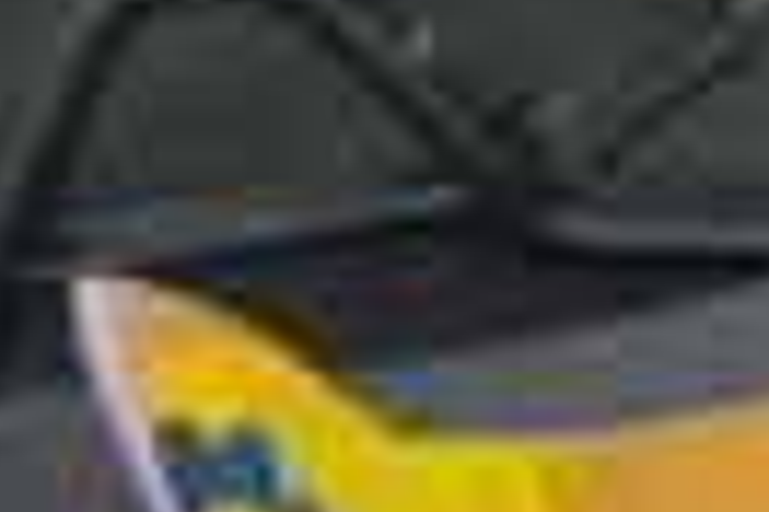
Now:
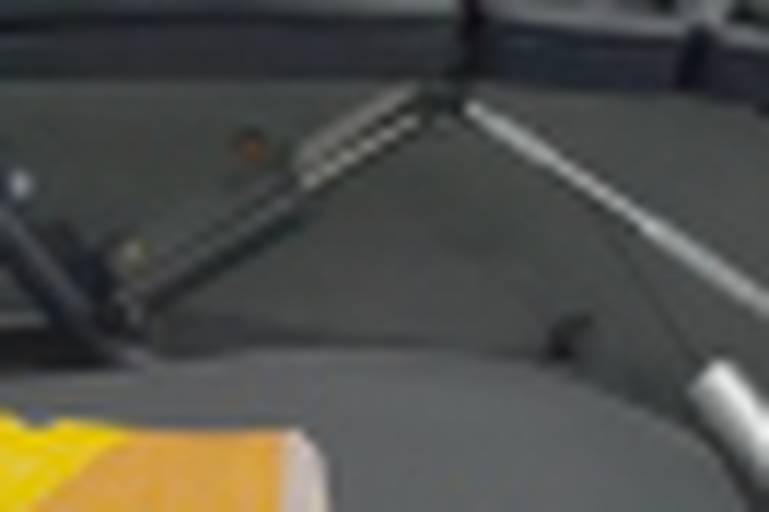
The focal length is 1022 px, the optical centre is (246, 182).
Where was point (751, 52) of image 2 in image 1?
out of view
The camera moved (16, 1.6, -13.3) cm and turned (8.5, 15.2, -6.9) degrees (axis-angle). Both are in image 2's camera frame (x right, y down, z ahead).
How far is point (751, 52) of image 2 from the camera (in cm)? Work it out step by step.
Same point in image 1: out of view, so can't triangulate
Depth ≈ 91.2 cm
